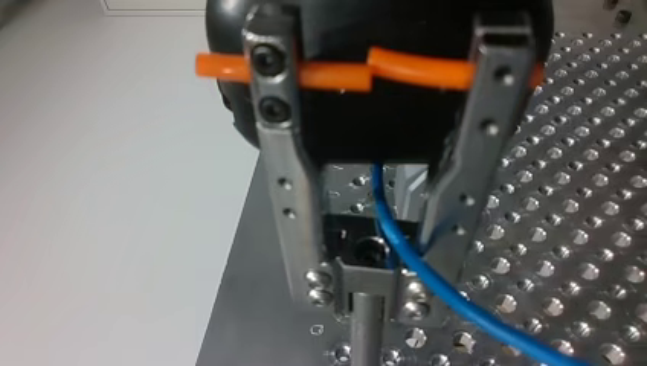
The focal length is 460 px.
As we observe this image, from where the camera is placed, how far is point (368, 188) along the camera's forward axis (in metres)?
0.26

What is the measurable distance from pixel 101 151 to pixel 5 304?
10.7cm

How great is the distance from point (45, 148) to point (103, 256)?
107 mm

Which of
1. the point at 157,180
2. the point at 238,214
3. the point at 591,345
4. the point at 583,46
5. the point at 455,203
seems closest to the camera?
the point at 455,203

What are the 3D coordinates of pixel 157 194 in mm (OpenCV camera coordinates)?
(-98, -2, 266)

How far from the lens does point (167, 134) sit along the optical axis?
0.30m

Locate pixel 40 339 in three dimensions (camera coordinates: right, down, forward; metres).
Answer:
(-0.130, 0.064, 0.210)

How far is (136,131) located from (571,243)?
26.4 cm

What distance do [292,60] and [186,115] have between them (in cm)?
28.2

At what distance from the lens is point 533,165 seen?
267 millimetres

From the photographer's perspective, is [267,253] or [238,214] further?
[238,214]

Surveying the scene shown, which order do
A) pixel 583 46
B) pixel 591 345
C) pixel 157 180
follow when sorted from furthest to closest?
pixel 583 46, pixel 157 180, pixel 591 345

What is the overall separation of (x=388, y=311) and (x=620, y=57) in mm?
328

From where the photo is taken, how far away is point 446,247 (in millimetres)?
73

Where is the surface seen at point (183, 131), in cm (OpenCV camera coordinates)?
(-9.4, -4.3, 30.2)

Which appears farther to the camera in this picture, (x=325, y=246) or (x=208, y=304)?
(x=208, y=304)

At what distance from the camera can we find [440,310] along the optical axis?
0.286 feet

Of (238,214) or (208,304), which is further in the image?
(238,214)

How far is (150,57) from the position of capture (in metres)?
0.36

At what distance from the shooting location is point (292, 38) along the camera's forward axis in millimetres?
51

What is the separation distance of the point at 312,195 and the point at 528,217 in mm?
201

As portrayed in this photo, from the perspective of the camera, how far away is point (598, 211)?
24.0cm

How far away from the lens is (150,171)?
0.28m
